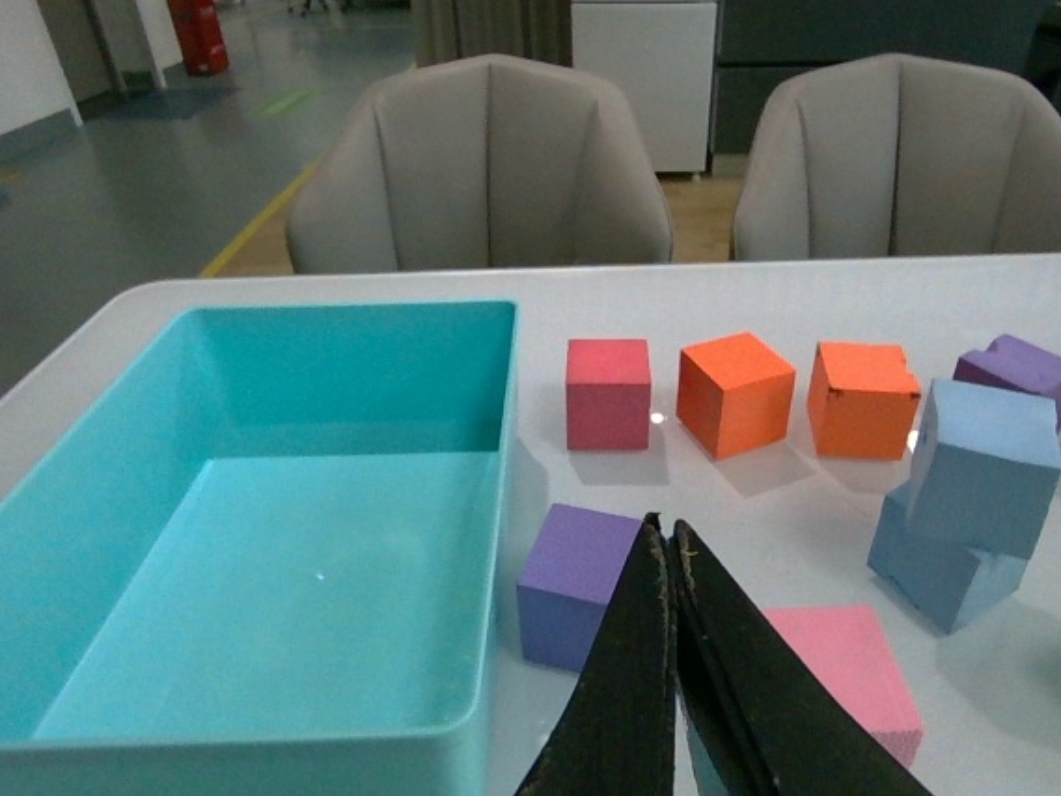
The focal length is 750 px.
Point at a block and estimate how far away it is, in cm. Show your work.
Position in the image: (733, 379)
Opposite edges: (677, 409), (793, 379)
Apparent size = sqrt((793 - 677)**2 + (409 - 379)**2) = 120 px
Physical size ~ 8.6 cm
Distance = focal length * physical size / apparent size = 750 * 8.6 / 120 = 53.8 cm
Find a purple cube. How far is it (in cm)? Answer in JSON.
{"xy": [1011, 364], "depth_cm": 51.5}
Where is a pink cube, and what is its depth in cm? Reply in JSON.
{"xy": [841, 644], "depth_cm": 32.6}
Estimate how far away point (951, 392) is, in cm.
38.8
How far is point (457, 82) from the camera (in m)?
0.957
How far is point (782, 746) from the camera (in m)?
0.062
